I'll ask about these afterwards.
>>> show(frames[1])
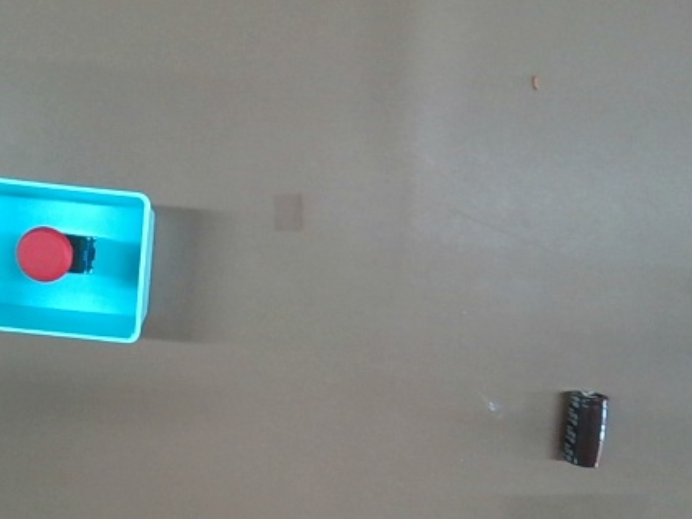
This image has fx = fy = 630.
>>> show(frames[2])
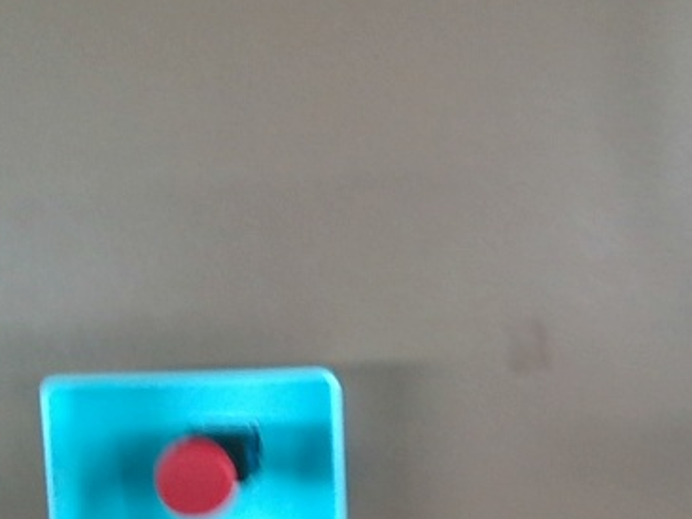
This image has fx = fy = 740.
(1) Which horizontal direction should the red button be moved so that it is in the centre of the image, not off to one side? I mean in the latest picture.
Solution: right
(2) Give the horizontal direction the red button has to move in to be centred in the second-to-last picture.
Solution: right
